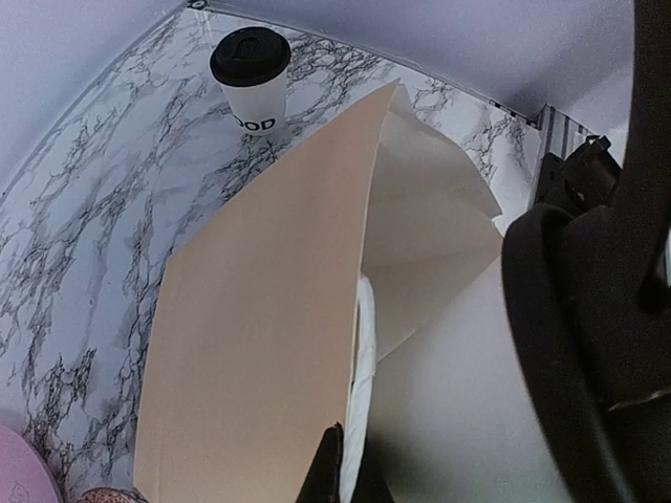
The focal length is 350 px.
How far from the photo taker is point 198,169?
0.406 m

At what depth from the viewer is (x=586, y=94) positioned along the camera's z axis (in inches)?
17.16

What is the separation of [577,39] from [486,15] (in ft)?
0.459

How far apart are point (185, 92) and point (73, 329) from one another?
36.0cm

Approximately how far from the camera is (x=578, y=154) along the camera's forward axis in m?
0.301

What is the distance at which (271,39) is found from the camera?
1.064 ft

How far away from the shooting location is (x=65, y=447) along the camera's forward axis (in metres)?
0.283

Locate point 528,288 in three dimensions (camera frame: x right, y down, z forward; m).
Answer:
(0.035, 0.006, 0.060)

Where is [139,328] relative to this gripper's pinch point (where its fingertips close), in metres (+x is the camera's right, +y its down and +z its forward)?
(-0.222, 0.023, 0.247)

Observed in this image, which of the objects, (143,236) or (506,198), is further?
(506,198)

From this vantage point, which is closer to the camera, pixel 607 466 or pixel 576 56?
pixel 607 466

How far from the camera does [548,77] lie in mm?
449

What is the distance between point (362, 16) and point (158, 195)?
0.439 metres

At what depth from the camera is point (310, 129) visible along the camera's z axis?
0.435 meters

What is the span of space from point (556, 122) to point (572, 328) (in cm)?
58.3

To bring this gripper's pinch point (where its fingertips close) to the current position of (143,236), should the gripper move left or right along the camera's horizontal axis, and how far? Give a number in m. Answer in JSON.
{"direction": "left", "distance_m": 0.236}

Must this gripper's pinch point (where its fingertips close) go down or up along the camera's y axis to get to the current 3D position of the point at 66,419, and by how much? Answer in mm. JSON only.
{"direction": "down", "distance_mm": 133}

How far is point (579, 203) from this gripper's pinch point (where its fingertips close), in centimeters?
36.4

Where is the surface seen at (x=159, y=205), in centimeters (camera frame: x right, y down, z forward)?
(-22.0, -6.4, 38.7)

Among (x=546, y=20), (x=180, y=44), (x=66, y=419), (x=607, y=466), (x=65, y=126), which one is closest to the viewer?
(x=607, y=466)

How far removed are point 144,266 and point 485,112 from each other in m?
0.505

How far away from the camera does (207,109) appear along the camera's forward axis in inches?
17.30

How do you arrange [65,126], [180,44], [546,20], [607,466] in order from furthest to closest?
[180,44] → [65,126] → [546,20] → [607,466]

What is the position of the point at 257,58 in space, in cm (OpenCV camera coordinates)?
(-8.7, -20.5, 31.6)

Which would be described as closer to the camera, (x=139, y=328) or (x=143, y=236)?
(x=139, y=328)

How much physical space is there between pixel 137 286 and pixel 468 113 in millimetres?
490

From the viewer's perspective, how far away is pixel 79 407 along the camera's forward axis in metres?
0.302
